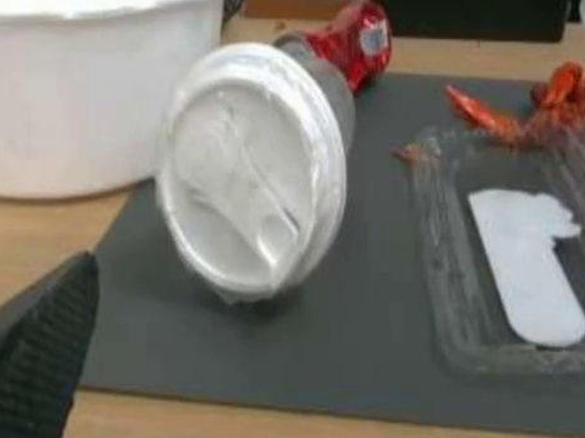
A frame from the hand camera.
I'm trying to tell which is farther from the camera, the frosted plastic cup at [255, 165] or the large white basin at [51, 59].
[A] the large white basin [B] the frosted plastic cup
A
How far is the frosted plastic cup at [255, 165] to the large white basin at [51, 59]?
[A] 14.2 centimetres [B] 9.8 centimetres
A
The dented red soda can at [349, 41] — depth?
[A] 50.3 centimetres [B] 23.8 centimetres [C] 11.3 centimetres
A
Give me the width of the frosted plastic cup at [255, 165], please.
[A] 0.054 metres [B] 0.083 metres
B
